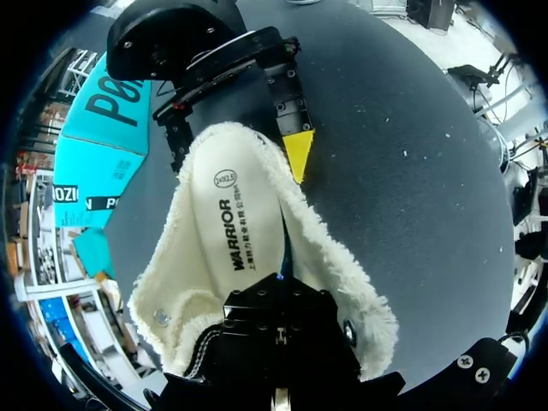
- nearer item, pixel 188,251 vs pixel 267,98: pixel 188,251
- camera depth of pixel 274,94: 4 inches
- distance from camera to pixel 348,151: 5 inches
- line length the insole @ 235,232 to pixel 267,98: 5 inches
